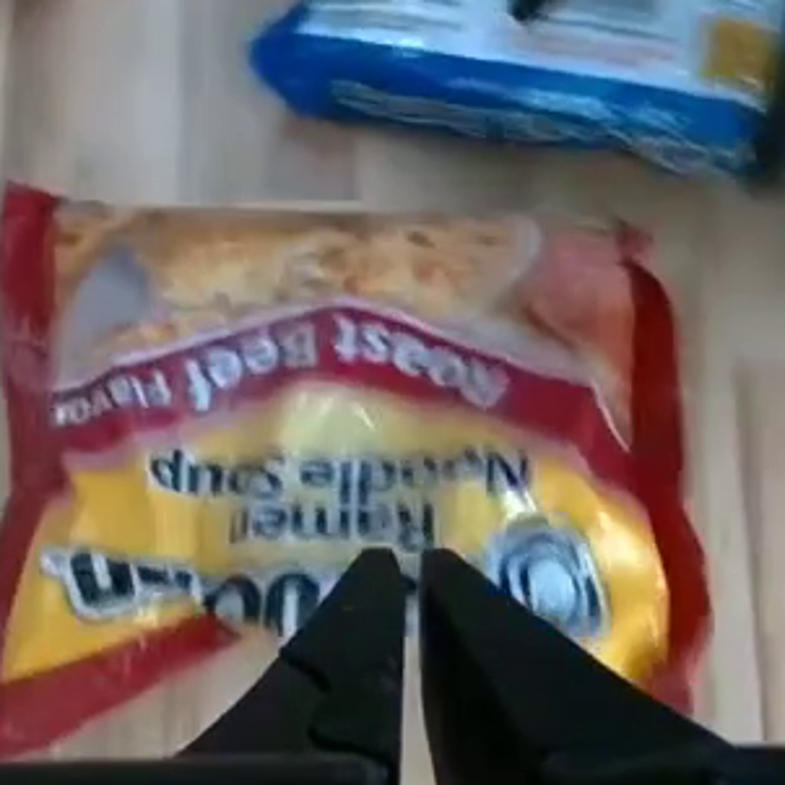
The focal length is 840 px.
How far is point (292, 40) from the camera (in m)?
0.186
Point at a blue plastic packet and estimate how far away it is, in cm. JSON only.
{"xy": [635, 74], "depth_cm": 17.8}
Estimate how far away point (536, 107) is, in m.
0.184
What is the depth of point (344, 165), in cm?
20.6
